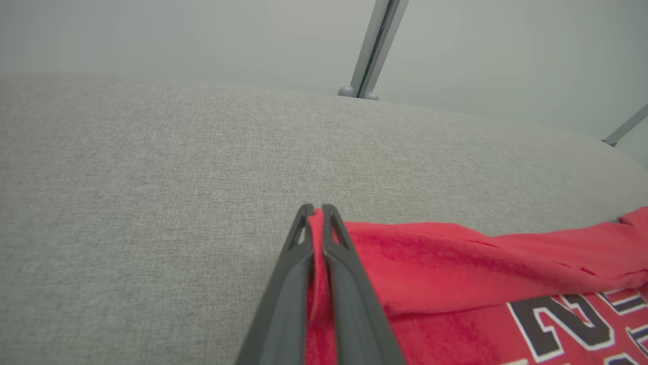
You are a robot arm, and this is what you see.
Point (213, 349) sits 114 millimetres from the camera.
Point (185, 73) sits 557 millimetres from the camera.
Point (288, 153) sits 216 millimetres from the camera.
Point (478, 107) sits 726 millimetres from the camera.
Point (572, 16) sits 554 millimetres from the camera.
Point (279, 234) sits 160 millimetres from the camera.
